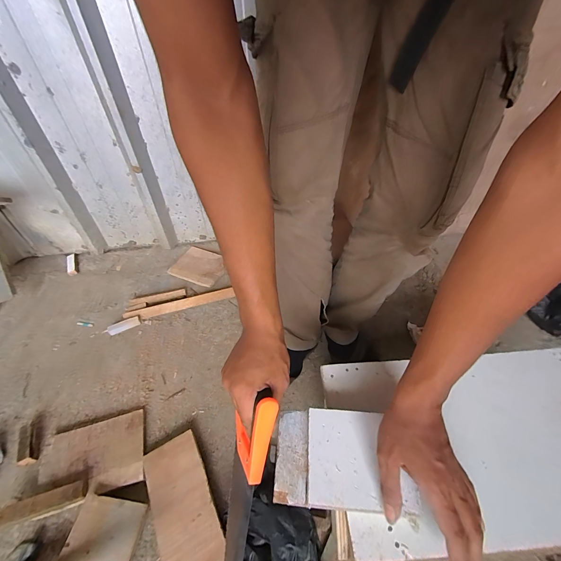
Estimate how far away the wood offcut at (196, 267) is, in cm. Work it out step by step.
Edge pixels: (178, 258), (223, 275)
Real size: about 16.5 cm
Size in pixels = sqrt((223 - 178)^2 + (275 - 258)^2) = 48 px
Focal length: about 280 px
Depth = focal length * real size / size in pixels = 280 * 16.5 / 48 = 96.2 cm
